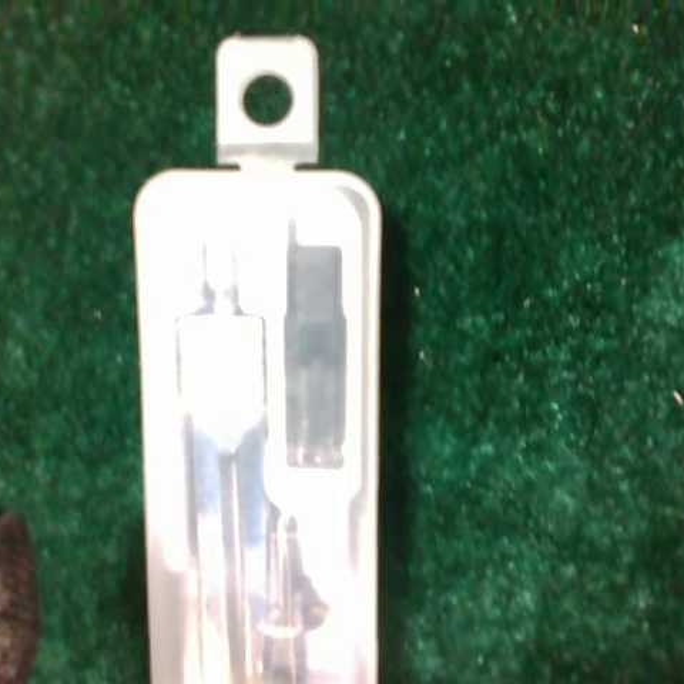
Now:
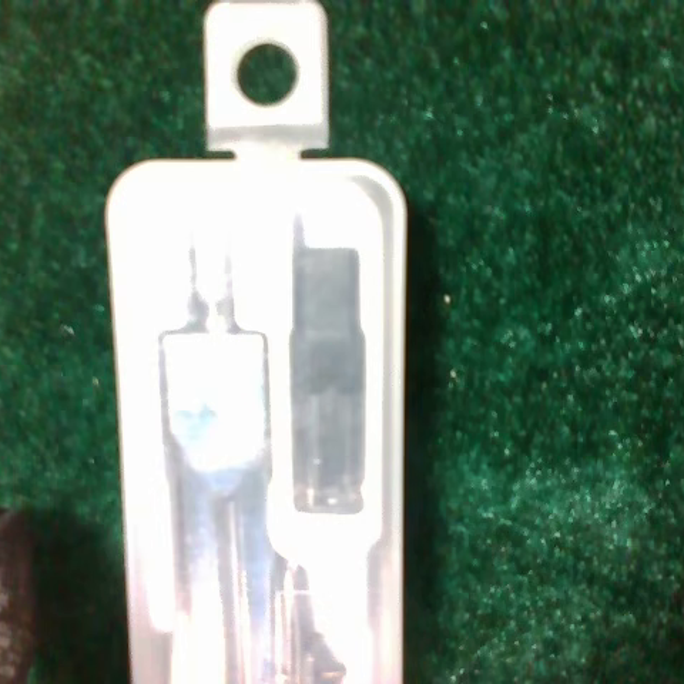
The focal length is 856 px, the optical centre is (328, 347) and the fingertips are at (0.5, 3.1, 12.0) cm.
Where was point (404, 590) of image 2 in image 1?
[379, 537]
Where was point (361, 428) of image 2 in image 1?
[342, 396]
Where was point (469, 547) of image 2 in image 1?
[435, 506]
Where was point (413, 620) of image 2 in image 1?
[388, 568]
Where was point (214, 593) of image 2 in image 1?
[218, 537]
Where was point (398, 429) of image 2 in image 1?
[374, 398]
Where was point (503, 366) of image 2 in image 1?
[464, 350]
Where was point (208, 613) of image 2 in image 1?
[213, 555]
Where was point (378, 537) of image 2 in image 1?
[356, 490]
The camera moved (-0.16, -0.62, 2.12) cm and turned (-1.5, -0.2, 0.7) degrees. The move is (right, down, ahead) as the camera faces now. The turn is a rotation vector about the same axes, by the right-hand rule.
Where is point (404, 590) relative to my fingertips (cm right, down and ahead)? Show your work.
In image 1: (379, 537)
Lens distortion: small
Without the rotation = (379, 537) rotated by (1.5, 0.2, -0.7) degrees = (384, 513)
Shift in y = 513 - 590 = -77 px
Pixels from centre = 513 - 347 = 166 px
Depth = (focal length * move down - pixels from centre * move ahead) / shift = (856 * (-0.62) - 166 * 2.12) / (-77) = (-530.72 - 351.92) / (-77) = -882.64 / (-77) = 11.5 cm
Right of the camera = (x - centre x) * depth / focal length = (404 - 328) * 11.5 / 856 = 1.0 cm
Down from the camera = (y - centre y) * depth / focal length = (590 - 347) * 11.5 / 856 = 3.3 cm
From the fingertips = (right, down, depth) - fingertips = (1.0, 3.3, 11.5) - (0.5, 3.1, 12.0) = (0.5, 0.2, -0.5) cm
Is that point where the fingertips would close? yes
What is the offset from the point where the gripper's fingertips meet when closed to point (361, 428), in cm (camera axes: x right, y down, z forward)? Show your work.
In image 1: (342, 396)
Lens distortion: small
Without the rotation = (342, 396) rotated by (1.5, 0.2, -0.7) degrees = (345, 373)
Shift in y = 373 - 428 = -55 px
Pixels from centre = 373 - 347 = 26 px
Depth = (focal length * move down - pixels from centre * move ahead) / shift = (856 * (-0.62) - 26 * 2.12) / (-55) = (-530.72 - 55.12) / (-55) = -585.84 / (-55) = 10.7 cm
Right of the camera = (x - centre x) * depth / focal length = (361 - 328) * 10.7 / 856 = 0.4 cm
Down from the camera = (y - centre y) * depth / focal length = (428 - 347) * 10.7 / 856 = 1.0 cm
From the fingertips = (right, down, depth) - fingertips = (0.4, 1.0, 10.7) - (0.5, 3.1, 12.0) = (-0.1, -2.1, -1.3) cm
Is that point where the fingertips would close? no
